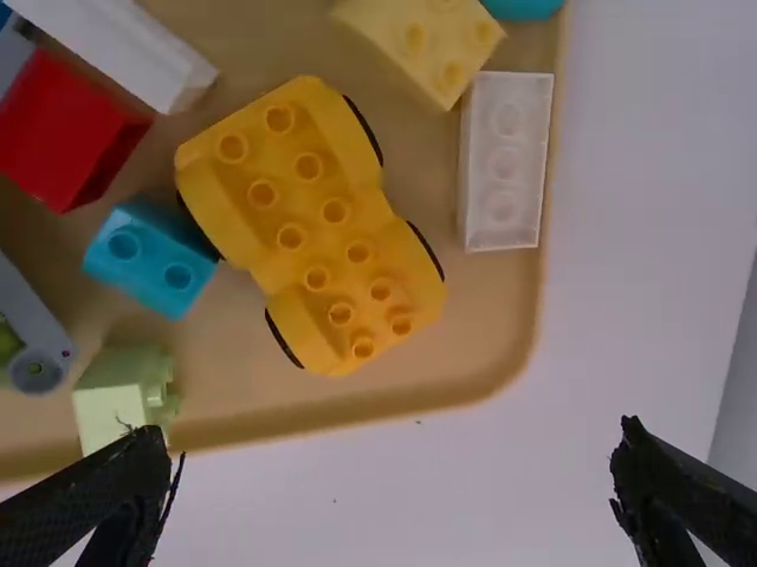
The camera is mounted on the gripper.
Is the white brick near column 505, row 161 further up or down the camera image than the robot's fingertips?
Up.
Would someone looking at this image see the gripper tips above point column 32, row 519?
Yes.
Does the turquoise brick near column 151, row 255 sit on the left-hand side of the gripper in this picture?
Yes.
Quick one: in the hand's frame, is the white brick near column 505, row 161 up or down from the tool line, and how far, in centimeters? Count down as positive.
-3.9
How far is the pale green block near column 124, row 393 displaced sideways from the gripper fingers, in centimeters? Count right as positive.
-8.2
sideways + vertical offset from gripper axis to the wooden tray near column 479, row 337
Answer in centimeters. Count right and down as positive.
4.0, 3.7
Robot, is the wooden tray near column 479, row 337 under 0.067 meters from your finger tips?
No.
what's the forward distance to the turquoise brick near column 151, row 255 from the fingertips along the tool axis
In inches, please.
2.1
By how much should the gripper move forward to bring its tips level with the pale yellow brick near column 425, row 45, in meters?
0.093
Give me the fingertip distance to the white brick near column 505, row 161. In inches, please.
4.8
